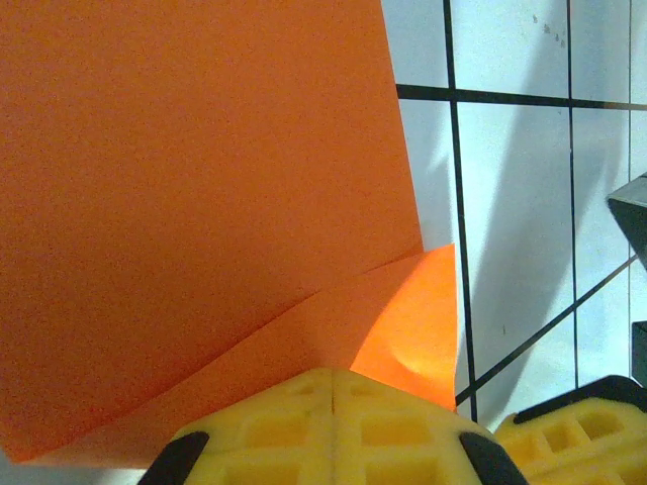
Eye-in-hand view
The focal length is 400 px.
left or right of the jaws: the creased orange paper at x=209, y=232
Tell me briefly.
Relative to my fingers, the creased orange paper at x=209, y=232 is on my left.

